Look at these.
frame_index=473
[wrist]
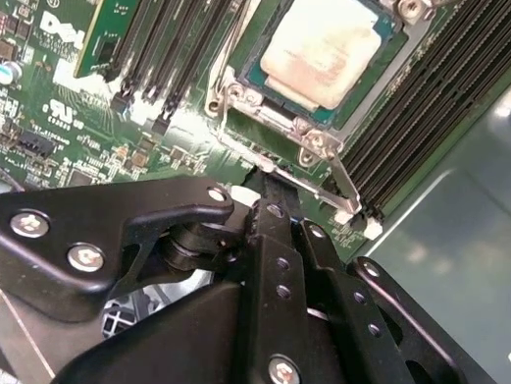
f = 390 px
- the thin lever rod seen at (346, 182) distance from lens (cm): 20.7
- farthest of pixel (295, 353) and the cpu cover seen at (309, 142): cpu cover seen at (309, 142)
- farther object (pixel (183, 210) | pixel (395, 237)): pixel (395, 237)
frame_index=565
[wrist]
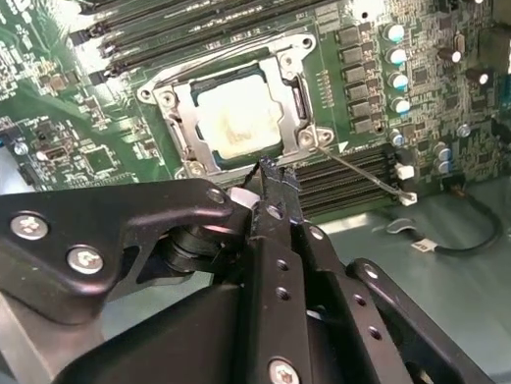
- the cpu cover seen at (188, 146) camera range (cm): 23.3
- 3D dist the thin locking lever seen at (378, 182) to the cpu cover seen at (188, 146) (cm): 12.1
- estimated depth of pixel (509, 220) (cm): 22.1
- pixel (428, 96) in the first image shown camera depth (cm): 19.1
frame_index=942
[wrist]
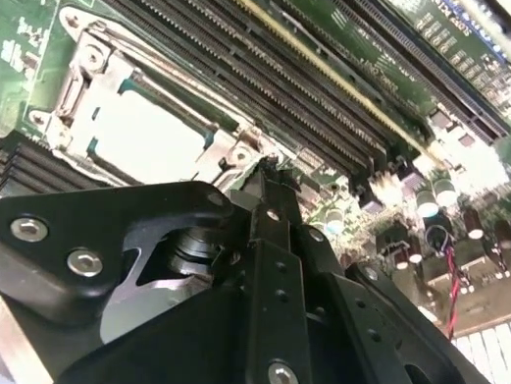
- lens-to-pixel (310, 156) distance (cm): 17.0
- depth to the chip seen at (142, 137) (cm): 16.6
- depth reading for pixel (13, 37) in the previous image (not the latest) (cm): 20.4
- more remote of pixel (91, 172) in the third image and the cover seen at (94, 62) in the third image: pixel (91, 172) in the third image
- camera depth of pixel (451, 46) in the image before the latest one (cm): 21.6
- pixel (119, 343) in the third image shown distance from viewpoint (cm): 6.2
